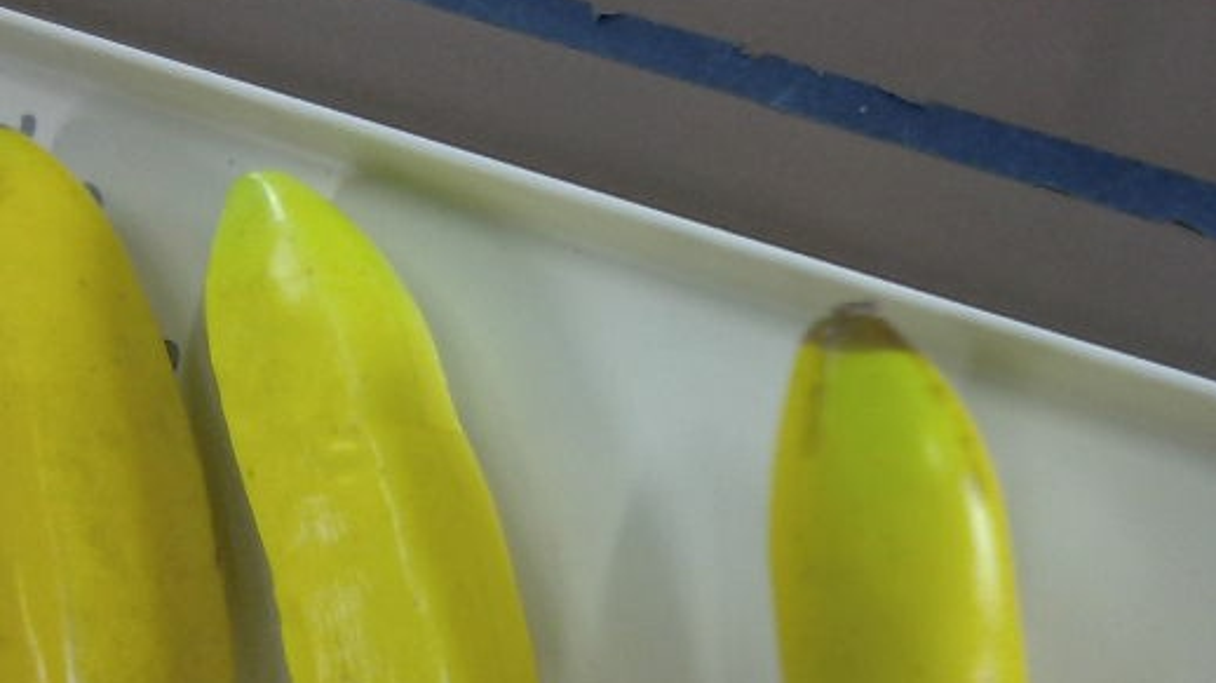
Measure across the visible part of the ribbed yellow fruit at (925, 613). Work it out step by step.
Actual size: about 3.6 cm
Endpoints: (777, 618), (1016, 611)
Apparent size = sqrt((1016 - 777)^2 + (618 - 611)^2) = 239 px
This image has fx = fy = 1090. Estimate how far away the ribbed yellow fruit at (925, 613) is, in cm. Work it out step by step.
Distance = focal length * actual size / apparent size = 1090 * 3.6 / 239 = 16.4 cm
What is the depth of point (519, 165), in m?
0.22
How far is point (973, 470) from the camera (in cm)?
16.7
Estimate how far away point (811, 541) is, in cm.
16.2
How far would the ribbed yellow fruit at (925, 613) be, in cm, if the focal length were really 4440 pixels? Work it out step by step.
Distance = focal length * actual size / apparent size = 4440 * 3.6 / 239 = 66.9 cm
